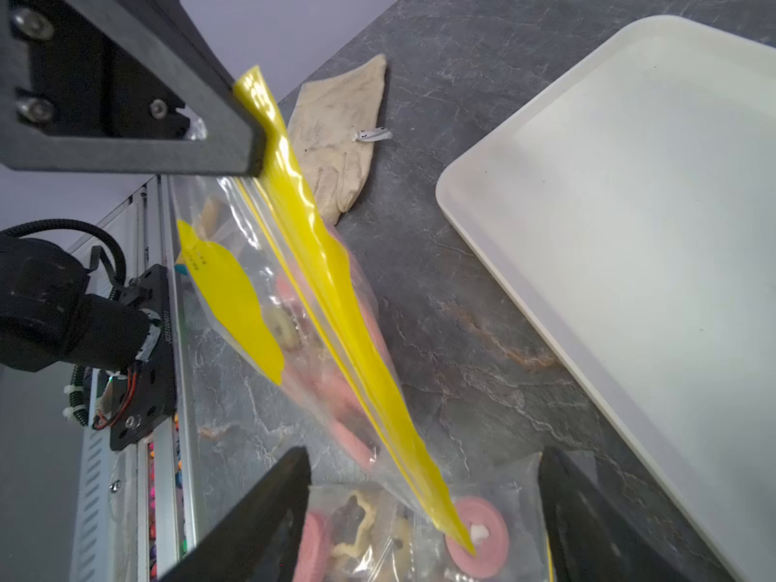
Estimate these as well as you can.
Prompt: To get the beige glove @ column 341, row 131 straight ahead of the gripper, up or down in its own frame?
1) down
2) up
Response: 2

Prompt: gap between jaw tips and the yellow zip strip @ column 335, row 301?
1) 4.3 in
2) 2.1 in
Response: 2

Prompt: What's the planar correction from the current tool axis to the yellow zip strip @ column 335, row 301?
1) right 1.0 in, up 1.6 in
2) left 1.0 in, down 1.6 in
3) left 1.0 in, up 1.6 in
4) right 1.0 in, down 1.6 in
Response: 3

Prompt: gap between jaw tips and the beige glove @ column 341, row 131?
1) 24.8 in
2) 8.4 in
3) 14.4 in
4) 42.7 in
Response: 3

